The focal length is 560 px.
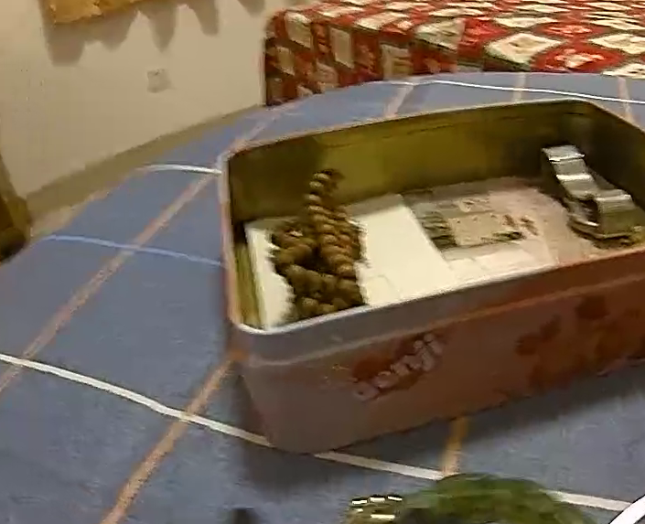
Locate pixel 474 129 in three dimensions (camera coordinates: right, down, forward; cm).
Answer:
(7.8, -7.2, 28.3)

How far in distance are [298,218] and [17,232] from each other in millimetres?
1798

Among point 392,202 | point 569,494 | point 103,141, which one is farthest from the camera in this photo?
point 103,141

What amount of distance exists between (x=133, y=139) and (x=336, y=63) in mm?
1326

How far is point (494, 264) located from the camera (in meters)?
0.23

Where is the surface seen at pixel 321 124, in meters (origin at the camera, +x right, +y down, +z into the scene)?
(-0.001, -0.101, 0.402)

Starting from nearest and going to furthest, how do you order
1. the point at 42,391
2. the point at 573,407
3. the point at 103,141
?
the point at 573,407, the point at 42,391, the point at 103,141

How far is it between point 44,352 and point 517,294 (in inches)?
7.45

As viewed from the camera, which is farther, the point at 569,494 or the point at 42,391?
the point at 42,391

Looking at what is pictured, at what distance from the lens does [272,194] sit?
28.0cm

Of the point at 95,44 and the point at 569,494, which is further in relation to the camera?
the point at 95,44

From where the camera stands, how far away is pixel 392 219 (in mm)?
276

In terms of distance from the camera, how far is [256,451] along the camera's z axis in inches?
6.55

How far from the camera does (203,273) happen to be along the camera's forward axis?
0.26 meters

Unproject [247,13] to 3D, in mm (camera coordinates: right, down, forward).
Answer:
(-297, -1026, 2124)

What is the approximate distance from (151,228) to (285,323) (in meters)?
0.13

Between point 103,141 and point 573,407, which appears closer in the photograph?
point 573,407

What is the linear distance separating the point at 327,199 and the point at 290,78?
120.0 cm

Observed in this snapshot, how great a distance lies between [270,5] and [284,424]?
2288 millimetres

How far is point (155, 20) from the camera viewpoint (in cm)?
197.9

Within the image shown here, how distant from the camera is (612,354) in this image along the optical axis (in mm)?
167

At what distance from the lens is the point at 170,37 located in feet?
6.69

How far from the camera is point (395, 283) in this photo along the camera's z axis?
23.1 cm
